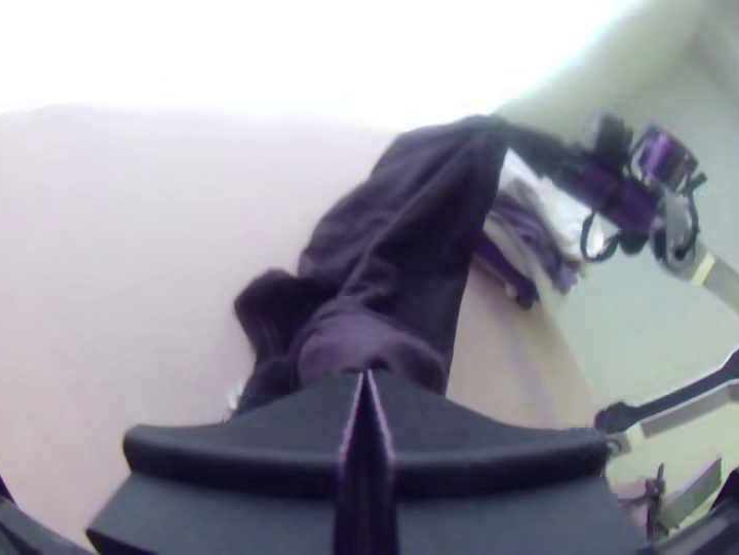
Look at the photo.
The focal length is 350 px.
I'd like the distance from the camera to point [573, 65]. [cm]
That's 87.4 cm.
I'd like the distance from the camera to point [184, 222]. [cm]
That's 29.0 cm.
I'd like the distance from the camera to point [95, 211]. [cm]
That's 23.5 cm.
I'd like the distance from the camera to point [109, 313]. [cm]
That's 21.1 cm.
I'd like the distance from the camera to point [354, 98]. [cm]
That's 64.2 cm.
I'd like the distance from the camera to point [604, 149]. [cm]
That's 28.1 cm.
